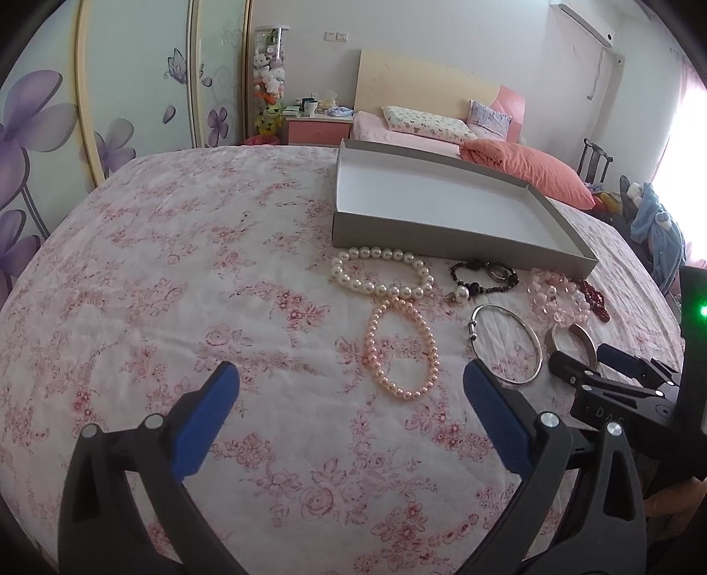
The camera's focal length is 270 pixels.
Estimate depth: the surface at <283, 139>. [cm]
About 177.0 cm.
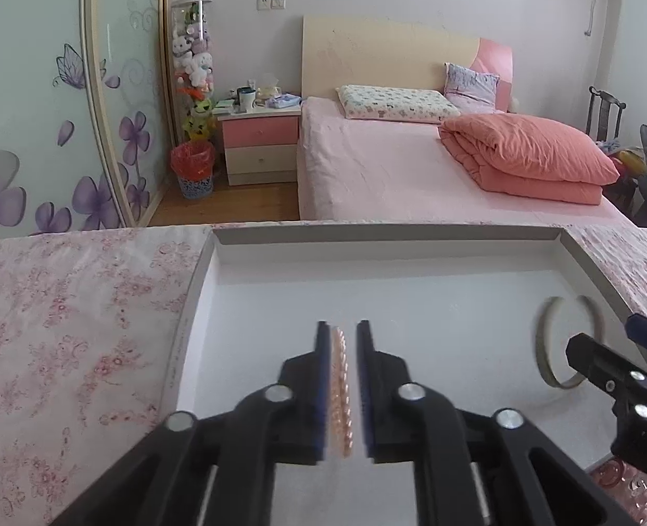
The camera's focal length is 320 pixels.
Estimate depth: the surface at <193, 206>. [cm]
About 169.0 cm.
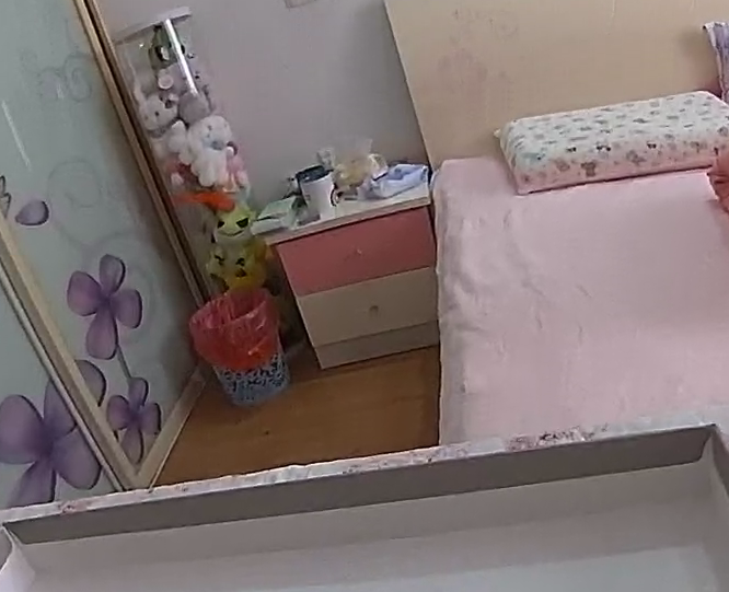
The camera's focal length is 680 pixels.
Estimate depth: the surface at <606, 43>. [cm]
About 182.4 cm.
